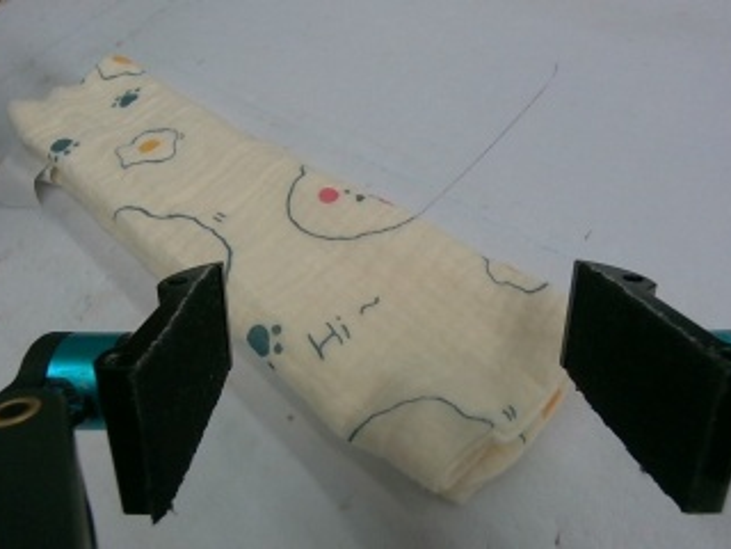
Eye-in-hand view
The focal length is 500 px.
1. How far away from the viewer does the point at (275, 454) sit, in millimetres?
152 millimetres.
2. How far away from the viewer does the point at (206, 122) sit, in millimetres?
224 millimetres.
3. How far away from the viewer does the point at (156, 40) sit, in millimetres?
329 millimetres.
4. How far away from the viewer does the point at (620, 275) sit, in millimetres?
92 millimetres.
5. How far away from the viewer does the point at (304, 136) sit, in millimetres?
238 millimetres.
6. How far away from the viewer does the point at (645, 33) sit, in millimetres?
234 millimetres.
